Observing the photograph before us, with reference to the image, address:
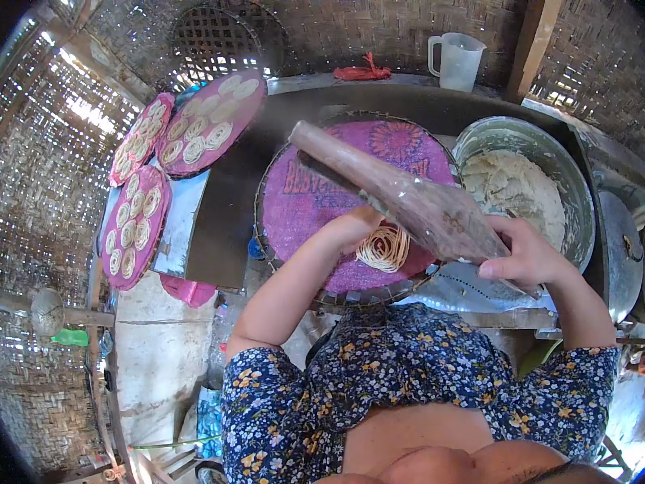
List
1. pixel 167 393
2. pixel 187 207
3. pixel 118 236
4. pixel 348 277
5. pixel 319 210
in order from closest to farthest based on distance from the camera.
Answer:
pixel 348 277 → pixel 319 210 → pixel 187 207 → pixel 118 236 → pixel 167 393

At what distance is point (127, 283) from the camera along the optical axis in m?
0.48

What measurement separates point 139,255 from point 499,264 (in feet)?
2.28

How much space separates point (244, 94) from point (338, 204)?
0.38 m

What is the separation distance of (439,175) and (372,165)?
0.26m

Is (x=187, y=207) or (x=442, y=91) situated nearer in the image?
(x=187, y=207)

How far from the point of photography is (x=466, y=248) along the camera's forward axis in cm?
20.3

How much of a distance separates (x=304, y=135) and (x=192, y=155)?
1.484ft

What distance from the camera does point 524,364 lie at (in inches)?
34.84

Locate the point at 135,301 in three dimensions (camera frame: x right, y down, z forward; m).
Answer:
(-0.877, 0.271, 0.883)

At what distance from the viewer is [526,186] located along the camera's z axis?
439 mm

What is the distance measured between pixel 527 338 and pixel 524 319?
0.81 m

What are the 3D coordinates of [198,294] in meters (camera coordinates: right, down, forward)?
(-0.402, 0.168, 0.714)

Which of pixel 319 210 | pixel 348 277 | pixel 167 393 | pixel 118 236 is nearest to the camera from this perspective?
pixel 348 277

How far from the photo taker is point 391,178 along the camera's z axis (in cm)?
19.8

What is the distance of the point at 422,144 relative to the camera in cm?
41.5

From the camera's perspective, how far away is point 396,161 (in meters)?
0.42

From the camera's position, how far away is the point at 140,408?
0.80 metres

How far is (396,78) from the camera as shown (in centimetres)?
60.9

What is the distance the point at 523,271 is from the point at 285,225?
37.8 centimetres

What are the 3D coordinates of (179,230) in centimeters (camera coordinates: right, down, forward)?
(-32.0, -2.6, 48.8)

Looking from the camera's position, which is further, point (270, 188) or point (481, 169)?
point (481, 169)
